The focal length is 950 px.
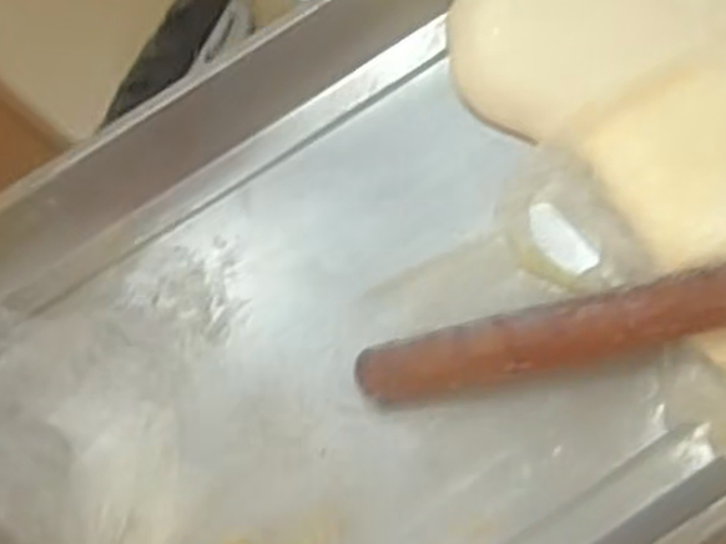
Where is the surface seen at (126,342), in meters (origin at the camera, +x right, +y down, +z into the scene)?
(-0.142, 0.043, 0.579)

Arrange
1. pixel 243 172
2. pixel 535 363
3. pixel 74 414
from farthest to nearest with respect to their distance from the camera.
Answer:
pixel 243 172
pixel 74 414
pixel 535 363

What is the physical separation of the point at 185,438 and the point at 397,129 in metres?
0.233

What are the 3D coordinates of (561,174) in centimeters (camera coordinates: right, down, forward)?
(11.7, -5.7, 55.6)

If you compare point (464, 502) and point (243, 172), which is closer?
point (464, 502)

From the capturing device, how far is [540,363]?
1.644 feet

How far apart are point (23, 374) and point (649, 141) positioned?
389 millimetres

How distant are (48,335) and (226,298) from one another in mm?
107

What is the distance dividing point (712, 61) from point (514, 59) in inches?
4.59

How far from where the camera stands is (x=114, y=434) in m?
0.557

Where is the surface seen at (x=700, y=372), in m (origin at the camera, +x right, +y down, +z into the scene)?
(0.185, 0.055, 0.507)

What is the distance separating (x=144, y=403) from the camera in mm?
565

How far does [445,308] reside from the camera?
1.840 ft

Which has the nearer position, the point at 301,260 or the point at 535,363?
the point at 535,363

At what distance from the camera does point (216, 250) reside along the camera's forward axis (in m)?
0.609

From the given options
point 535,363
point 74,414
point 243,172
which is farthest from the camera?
point 243,172

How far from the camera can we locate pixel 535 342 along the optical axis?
0.500 metres

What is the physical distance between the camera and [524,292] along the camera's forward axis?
55.1cm

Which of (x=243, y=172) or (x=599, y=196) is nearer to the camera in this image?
(x=599, y=196)

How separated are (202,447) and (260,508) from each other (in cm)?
5.1

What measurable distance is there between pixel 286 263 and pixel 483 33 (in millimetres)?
188

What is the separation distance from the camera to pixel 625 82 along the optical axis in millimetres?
543

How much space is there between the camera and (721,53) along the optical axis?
0.531 metres
